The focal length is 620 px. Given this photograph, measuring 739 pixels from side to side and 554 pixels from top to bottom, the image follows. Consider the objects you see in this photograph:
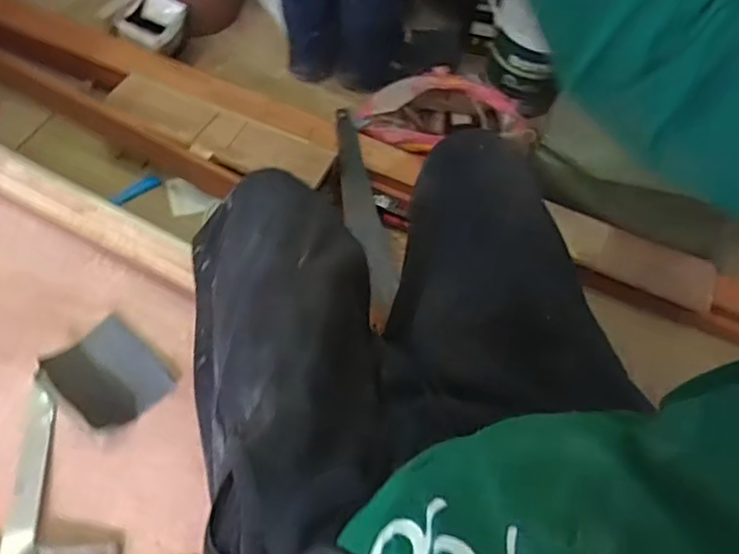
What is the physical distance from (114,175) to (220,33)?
0.376 metres

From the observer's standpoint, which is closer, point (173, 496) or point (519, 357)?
point (519, 357)

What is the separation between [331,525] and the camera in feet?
1.443

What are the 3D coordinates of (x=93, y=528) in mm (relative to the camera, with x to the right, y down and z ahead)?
(-265, 242, 588)

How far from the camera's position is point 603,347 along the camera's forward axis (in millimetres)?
545

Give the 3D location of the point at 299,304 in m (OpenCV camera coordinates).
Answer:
(-0.060, 0.023, 0.524)

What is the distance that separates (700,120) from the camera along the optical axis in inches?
11.80

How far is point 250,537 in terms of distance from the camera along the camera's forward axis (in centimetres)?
43.0

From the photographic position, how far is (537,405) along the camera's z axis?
0.516 m

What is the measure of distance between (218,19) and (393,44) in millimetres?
372

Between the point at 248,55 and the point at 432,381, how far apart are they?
3.379ft

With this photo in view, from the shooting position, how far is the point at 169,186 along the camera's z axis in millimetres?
1188

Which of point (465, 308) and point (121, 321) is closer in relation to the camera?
point (465, 308)

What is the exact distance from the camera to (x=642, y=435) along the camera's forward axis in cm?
31.6

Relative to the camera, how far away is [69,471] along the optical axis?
600 millimetres

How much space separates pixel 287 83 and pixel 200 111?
0.256 meters

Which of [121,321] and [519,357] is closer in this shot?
[519,357]

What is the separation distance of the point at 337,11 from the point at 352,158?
0.273m

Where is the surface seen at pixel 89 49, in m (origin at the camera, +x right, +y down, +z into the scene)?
(-0.545, -0.442, 1.185)

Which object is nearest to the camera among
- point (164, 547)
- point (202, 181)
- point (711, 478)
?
point (711, 478)

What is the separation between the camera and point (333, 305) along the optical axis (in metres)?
0.543

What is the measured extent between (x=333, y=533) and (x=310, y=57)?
1.069 metres

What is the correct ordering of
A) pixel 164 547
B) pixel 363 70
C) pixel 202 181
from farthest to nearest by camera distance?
pixel 363 70 > pixel 202 181 > pixel 164 547
